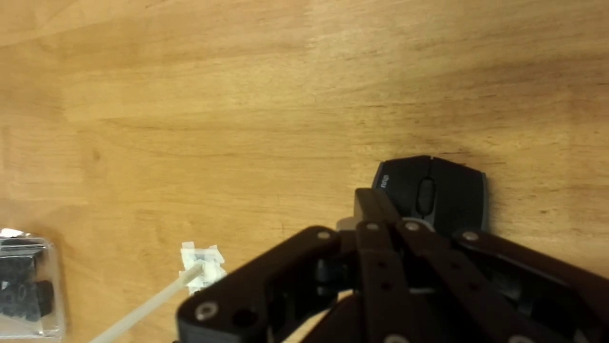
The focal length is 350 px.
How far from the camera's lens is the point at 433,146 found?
198mm

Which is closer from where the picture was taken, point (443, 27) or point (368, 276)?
point (368, 276)

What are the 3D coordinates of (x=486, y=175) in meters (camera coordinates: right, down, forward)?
(0.098, 0.001, 0.188)

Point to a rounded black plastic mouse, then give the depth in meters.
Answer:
(455, 192), 0.184 meters

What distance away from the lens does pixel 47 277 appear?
1.171ft

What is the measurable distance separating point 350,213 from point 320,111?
0.07 metres

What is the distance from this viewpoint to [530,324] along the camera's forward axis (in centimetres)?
7.5

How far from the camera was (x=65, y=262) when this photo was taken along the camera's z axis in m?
0.35

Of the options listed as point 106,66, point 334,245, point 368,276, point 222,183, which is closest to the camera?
point 368,276

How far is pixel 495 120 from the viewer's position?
0.602 feet

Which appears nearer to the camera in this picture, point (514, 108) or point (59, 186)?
point (514, 108)

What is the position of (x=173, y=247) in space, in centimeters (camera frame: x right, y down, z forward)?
(-10.9, 6.2, 29.0)

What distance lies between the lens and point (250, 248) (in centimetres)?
25.9

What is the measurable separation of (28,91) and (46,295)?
20.6 cm

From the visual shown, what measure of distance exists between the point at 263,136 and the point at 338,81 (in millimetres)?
64

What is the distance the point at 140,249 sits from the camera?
0.31 meters

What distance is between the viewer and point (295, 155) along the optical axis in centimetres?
23.3

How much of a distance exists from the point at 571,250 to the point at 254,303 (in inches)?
6.81
